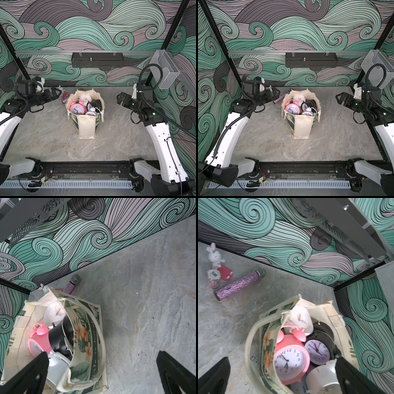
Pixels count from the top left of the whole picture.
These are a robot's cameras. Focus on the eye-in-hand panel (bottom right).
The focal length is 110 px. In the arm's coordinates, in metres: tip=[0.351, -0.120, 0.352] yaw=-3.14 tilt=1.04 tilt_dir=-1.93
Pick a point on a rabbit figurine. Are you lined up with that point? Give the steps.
Rabbit figurine: at (214, 254)
Spot straight below the gripper: (227, 358)
Error right in the image ~ -0.113 m
Error up in the image ~ 0.294 m
Image right, in the arm's axes = (cos(yaw), sin(yaw)) = (cos(-3.14), sin(-3.14)) = (-1.000, -0.002)
Image up, in the arm's axes = (-sin(yaw), cos(yaw)) = (0.002, -1.000)
Move = error right * image right + error up * image up = -0.113 * (-1.000, -0.002) + 0.294 * (0.002, -1.000) = (0.114, -0.294) m
New position = tip + move = (0.351, -0.120) + (0.114, -0.294) = (0.465, -0.414) m
Distance to move = sqrt(0.114**2 + (-0.294)**2) = 0.315 m
Lined up (within 0.02 m)? 0.315 >= 0.02, so no
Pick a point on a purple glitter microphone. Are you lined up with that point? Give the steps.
Purple glitter microphone: at (238, 285)
Spot straight below the gripper: (227, 358)
Error right in the image ~ -0.014 m, after correcting for the viewing angle (in raw pixels, the point is right of the landing spot)
Error up in the image ~ 0.242 m
Image right, in the arm's axes = (cos(yaw), sin(yaw)) = (cos(-3.14), sin(-3.14)) = (-1.000, -0.002)
Image up, in the arm's axes = (-sin(yaw), cos(yaw)) = (0.002, -1.000)
Move = error right * image right + error up * image up = -0.014 * (-1.000, -0.002) + 0.242 * (0.002, -1.000) = (0.014, -0.242) m
New position = tip + move = (0.351, -0.120) + (0.014, -0.242) = (0.365, -0.362) m
Distance to move = sqrt(0.014**2 + (-0.242)**2) = 0.242 m
Lined up (within 0.02 m)? 0.242 >= 0.02, so no
